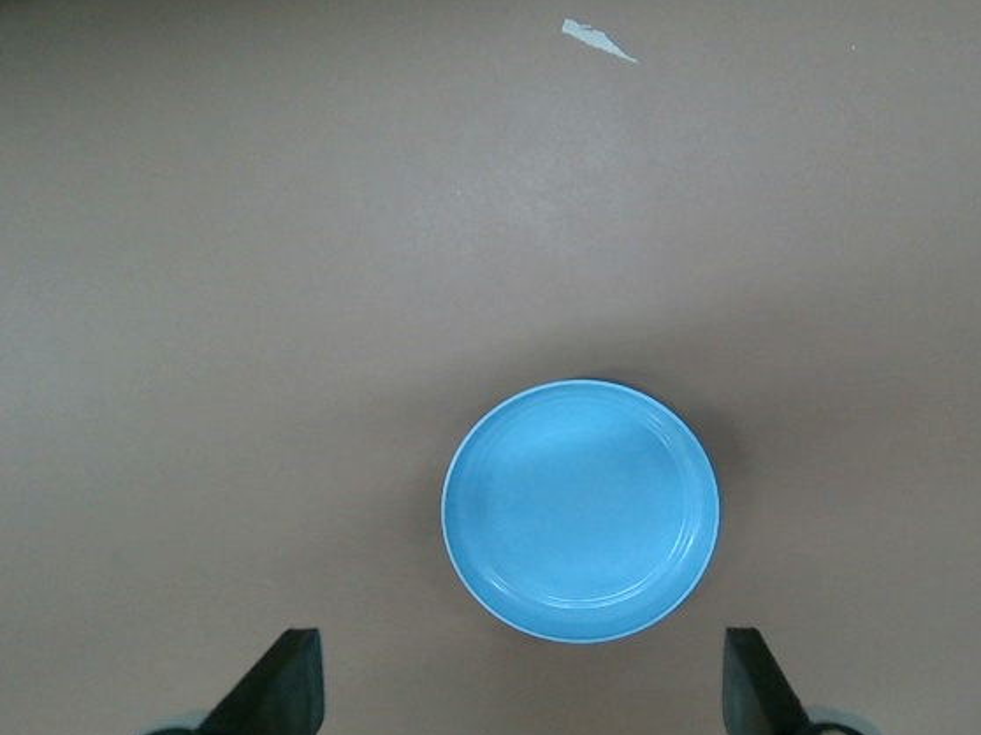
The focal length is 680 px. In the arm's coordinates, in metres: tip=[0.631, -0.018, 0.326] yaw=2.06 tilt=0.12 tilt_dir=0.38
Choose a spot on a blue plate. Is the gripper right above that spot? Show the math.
Blue plate: pixel (581, 502)
Spot straight below the gripper: (558, 383)
Error right in the image ≈ 0.014 m
Error up in the image ≈ -0.093 m
Image right, in the arm's axes = (cos(yaw), sin(yaw)) = (cos(2.06), sin(2.06)) = (-0.470, 0.883)
Image up, in the arm's axes = (-sin(yaw), cos(yaw)) = (-0.883, -0.470)
Move = error right · image right + error up · image up = 0.014 · (-0.470, 0.883) + (-0.093) · (-0.883, -0.470) = (0.076, 0.056) m
Target = tip + move = (0.631, -0.018) + (0.076, 0.056) = (0.707, 0.038) m
Length of the move = √(0.076² + 0.056²) = 0.094 m
Lined up (within 0.02 m)? 0.094 ≥ 0.02, so no
